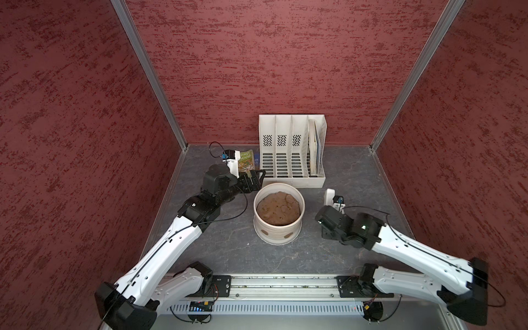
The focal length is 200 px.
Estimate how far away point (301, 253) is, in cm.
83.9
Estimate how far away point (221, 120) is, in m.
1.131
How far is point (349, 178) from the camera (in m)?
1.087
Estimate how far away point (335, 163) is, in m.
1.151
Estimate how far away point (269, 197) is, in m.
0.892
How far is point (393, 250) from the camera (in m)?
0.467
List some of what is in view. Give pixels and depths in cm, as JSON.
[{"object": "books in organizer", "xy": [314, 145], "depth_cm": 91.8}, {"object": "aluminium mounting rail", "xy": [249, 288], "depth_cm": 76.2}]
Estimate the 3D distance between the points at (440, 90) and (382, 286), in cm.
77.0
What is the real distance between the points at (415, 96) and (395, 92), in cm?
9.8
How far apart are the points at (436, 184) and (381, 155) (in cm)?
42.2
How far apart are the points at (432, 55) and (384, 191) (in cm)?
63.6
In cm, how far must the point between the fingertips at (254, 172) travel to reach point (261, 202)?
20.9
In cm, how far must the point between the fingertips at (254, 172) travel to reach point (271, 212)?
21.1
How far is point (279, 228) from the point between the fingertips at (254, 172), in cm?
22.8
